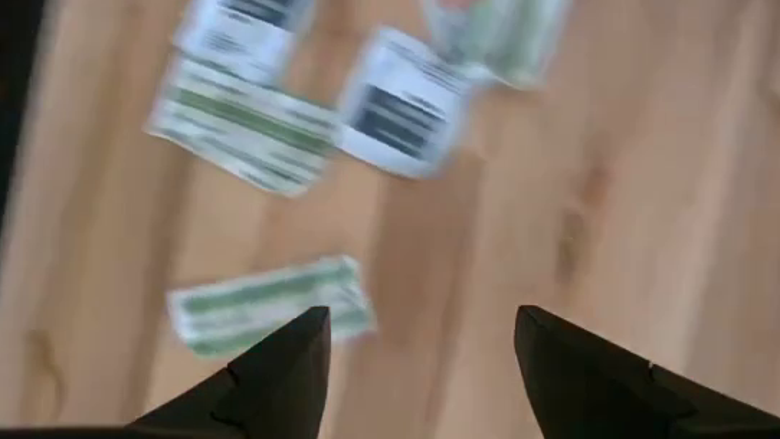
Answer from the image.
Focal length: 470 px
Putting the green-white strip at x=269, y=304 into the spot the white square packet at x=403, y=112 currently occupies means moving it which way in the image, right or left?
Right.
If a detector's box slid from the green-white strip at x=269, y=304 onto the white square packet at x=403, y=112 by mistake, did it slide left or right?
Right.
